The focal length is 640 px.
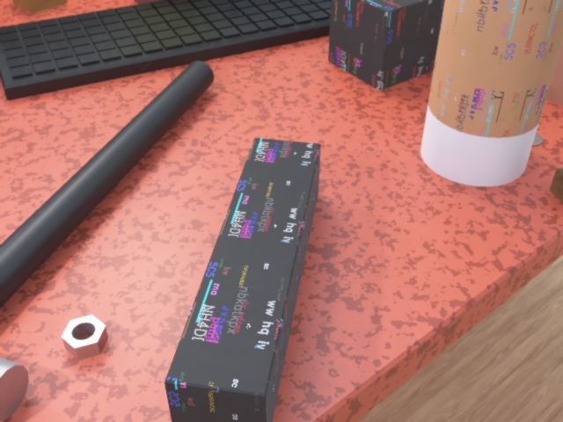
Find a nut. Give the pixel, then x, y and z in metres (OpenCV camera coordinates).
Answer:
(84, 330), at (-0.105, 0.063, 0.342)

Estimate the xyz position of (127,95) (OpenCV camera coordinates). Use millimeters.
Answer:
(-131, -98, 548)

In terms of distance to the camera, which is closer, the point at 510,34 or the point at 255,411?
the point at 255,411

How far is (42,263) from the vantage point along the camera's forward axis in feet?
1.234

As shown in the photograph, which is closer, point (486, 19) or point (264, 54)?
point (486, 19)

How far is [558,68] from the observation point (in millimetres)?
522

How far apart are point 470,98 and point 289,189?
0.440 feet

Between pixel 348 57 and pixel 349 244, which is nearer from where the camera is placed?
pixel 349 244

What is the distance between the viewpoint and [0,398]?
11.62 inches

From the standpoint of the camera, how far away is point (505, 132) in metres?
0.420

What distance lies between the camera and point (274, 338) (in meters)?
0.291

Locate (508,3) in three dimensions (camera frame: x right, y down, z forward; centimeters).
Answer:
(12.9, -11.8, 36.8)

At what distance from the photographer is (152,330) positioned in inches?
13.68

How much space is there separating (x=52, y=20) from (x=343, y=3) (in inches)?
11.34

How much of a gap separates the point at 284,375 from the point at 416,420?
0.870 metres

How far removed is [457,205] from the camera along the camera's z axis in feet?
1.416

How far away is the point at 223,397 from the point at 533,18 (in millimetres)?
273

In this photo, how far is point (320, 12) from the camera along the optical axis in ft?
2.115
